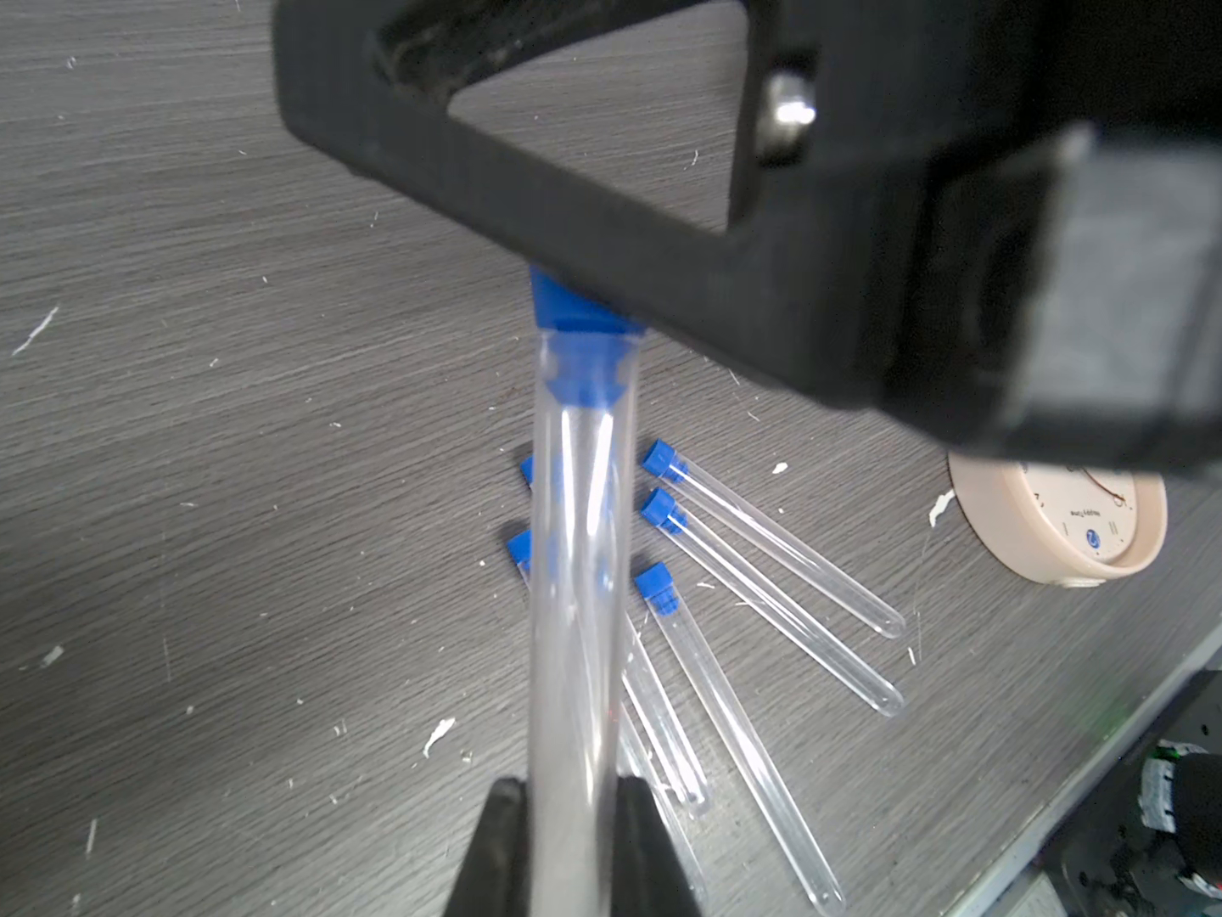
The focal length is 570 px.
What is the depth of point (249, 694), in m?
0.207
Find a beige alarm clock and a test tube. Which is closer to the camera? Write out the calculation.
Beige alarm clock: at (1073, 525), depth ≈ 32.2 cm
Test tube: at (812, 872), depth ≈ 25.2 cm
Compare the depths: 25.2 < 32.2
Closer to the camera: test tube
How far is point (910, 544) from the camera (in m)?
0.320
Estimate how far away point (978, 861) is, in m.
0.279
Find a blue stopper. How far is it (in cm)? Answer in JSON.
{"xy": [654, 582], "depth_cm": 25.6}
